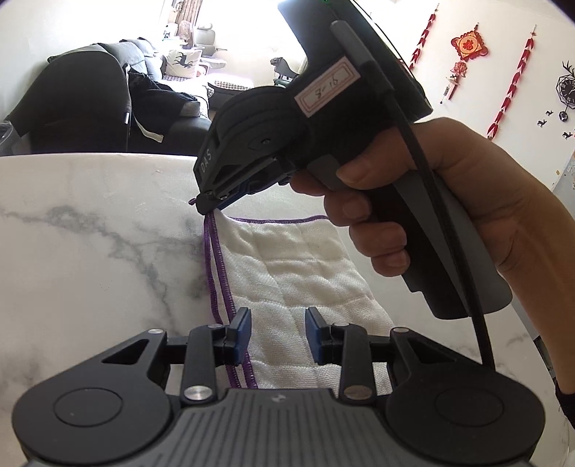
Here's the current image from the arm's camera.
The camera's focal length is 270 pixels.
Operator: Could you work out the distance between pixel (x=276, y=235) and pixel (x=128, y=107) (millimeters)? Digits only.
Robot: 740
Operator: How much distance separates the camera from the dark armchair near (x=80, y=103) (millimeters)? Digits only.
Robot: 633
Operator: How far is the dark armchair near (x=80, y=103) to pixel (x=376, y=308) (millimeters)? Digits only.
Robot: 1006
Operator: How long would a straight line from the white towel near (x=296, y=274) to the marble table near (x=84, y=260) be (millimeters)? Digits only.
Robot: 183
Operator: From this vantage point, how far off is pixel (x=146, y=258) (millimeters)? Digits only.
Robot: 196
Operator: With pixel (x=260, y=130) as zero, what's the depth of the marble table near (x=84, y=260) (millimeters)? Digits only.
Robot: 54
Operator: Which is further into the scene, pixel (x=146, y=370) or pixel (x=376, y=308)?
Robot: pixel (x=376, y=308)
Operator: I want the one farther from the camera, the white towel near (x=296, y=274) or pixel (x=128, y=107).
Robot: pixel (x=128, y=107)
